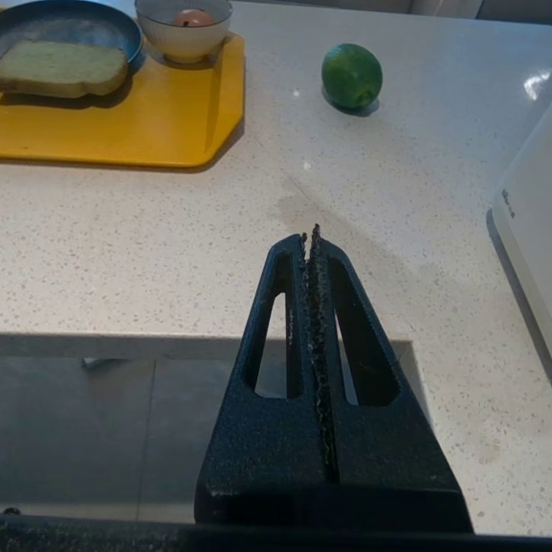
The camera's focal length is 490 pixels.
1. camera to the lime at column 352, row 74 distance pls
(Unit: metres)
0.553m.
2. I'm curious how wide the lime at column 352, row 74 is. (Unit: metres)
0.073m.
